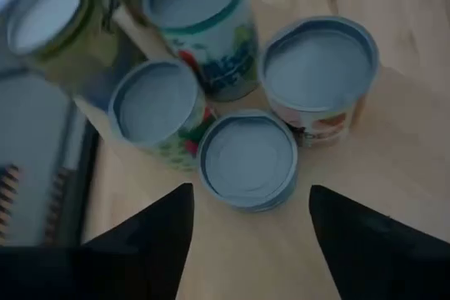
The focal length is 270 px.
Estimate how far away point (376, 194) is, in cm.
16.5
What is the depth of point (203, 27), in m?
0.154
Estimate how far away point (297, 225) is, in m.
0.171
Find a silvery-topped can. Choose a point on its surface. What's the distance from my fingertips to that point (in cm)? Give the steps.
Where the fingertips would meet: at (258, 200), depth ≈ 11.0 cm
Silvery-topped can: at (247, 161), depth ≈ 16.8 cm
Ahead = object depth - fingertip depth = 16.8 - 11.0 = 5.8 cm
Right of the fingertips ≈ -0.1 cm
Down from the fingertips ≈ -1.4 cm
Straight-line distance = √(ahead² + right² + down²) = √(5.8² + (-0.1)² + (-1.4)²) = 6.0 cm
